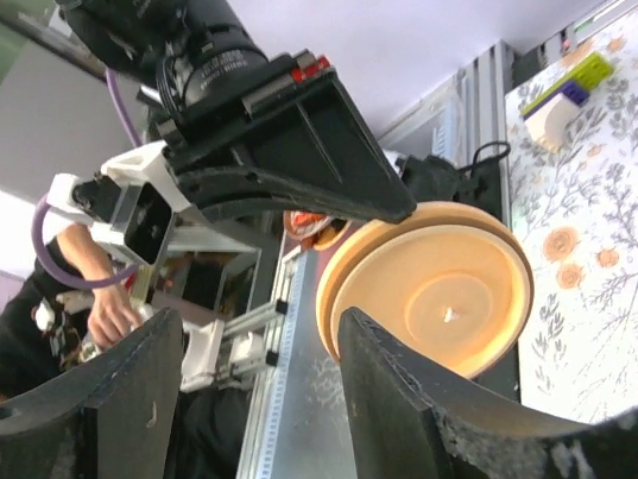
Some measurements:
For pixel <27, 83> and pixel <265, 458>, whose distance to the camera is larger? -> pixel <27, 83>
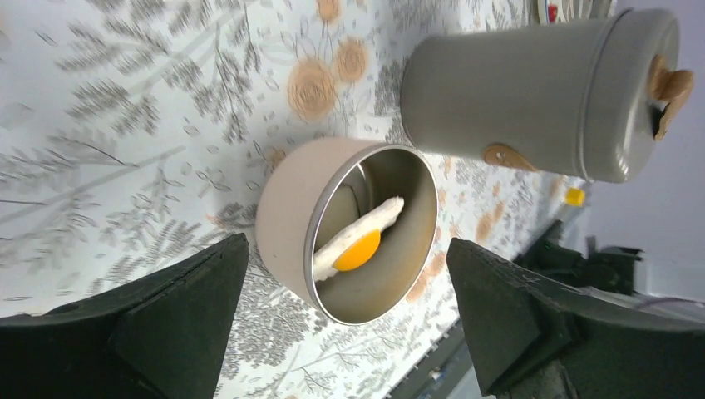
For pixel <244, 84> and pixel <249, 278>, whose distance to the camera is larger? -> pixel <249, 278>
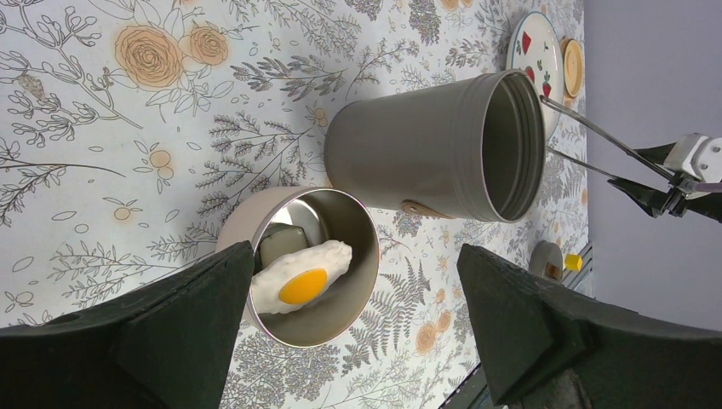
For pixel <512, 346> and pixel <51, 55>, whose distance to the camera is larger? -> pixel <51, 55>
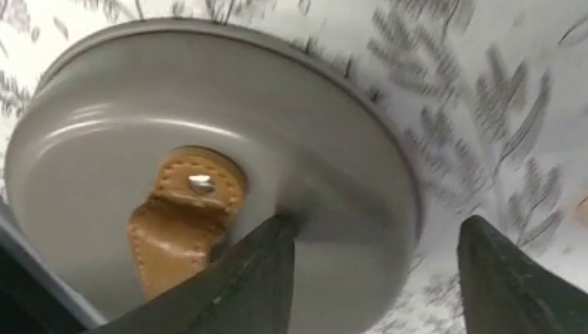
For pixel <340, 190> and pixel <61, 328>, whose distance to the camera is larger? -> pixel <61, 328>
